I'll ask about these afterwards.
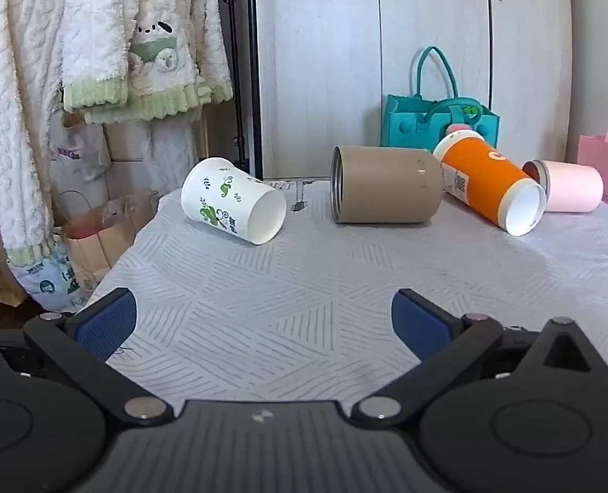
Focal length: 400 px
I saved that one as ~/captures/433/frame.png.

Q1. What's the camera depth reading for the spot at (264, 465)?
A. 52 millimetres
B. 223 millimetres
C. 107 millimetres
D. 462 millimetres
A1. A

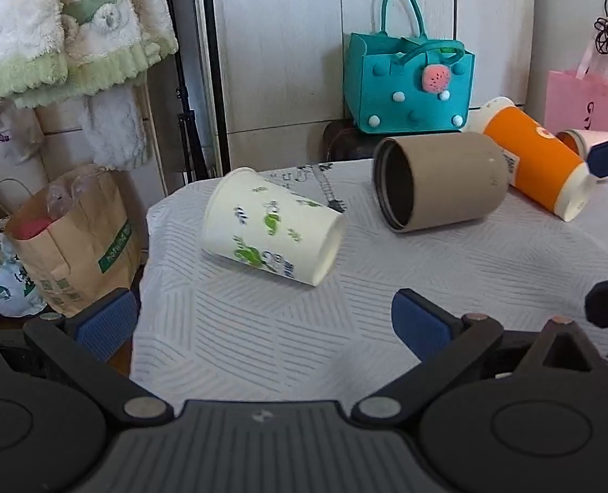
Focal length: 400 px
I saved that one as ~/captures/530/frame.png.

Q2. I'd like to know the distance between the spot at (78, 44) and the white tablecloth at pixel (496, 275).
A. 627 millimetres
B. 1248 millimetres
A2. A

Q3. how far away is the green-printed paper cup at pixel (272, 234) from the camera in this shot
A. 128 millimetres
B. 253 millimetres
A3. B

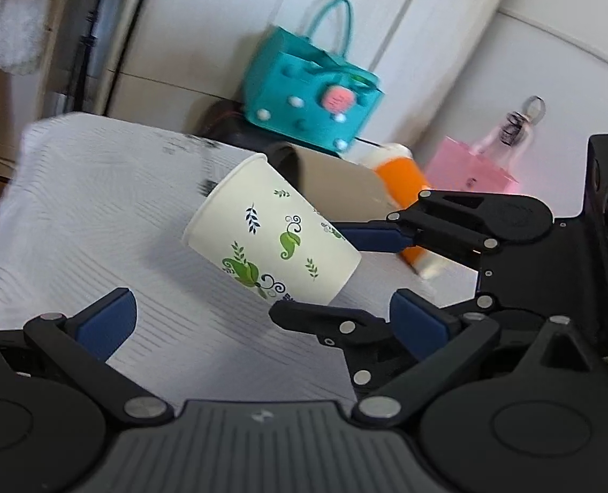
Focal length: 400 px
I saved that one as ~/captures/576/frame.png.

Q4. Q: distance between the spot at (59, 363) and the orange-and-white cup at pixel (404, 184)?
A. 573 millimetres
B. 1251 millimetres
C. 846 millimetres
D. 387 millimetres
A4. D

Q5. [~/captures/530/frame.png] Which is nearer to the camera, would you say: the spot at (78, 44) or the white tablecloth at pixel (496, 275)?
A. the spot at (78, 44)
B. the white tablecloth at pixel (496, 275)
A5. B

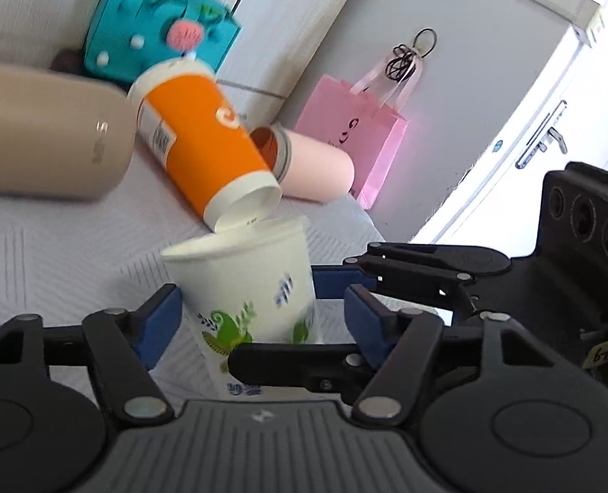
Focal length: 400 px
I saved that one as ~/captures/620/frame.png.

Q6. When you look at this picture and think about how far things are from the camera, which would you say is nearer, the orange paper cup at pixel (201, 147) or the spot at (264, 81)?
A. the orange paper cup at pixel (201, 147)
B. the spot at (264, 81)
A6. A

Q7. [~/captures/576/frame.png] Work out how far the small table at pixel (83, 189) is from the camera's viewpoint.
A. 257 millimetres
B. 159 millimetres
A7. A

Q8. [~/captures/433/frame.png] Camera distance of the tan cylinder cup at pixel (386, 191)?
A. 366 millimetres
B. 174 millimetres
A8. A

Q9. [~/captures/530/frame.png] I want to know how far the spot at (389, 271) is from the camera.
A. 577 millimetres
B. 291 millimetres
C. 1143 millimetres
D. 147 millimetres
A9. B

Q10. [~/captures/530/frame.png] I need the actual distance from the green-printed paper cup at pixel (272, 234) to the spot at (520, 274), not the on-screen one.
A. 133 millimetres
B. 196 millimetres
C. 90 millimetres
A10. B

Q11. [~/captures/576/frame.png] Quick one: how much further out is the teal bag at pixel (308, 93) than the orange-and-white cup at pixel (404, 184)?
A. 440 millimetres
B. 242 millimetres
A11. A

